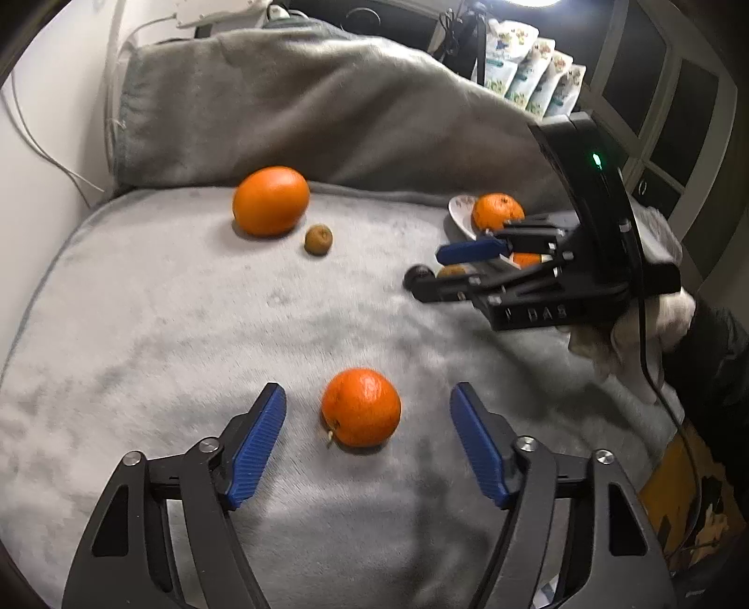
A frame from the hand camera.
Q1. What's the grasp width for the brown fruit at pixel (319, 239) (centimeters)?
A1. I'd put it at 2.6 centimeters.

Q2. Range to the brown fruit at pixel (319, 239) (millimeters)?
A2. 237 millimeters, roughly.

